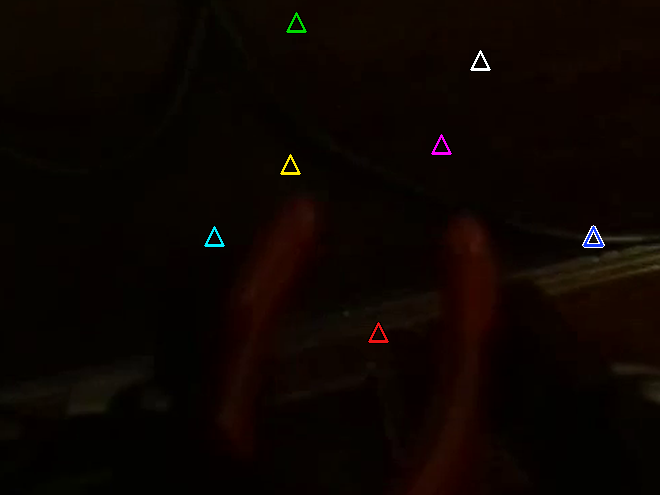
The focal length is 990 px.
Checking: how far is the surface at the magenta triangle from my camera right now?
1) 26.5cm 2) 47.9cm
1

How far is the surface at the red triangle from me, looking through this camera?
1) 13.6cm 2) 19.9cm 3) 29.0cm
3

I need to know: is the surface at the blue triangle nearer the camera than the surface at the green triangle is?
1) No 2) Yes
1

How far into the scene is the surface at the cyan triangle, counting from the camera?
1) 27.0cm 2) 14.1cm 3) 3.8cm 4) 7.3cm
1

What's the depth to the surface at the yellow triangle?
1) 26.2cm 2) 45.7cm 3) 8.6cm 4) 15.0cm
1

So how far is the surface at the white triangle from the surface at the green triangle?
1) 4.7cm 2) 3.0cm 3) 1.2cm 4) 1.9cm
1

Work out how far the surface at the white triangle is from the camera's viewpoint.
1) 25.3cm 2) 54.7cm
1

